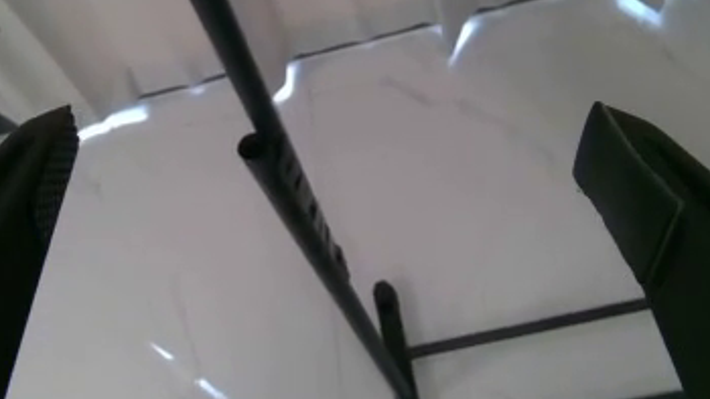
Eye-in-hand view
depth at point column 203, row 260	1.31 metres
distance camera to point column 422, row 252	1.24 metres
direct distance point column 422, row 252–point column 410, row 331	0.15 metres
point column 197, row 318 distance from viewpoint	1.25 metres
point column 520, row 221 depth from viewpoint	1.23 metres
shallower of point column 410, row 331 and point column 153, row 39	Point column 410, row 331
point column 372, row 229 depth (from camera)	1.28 metres
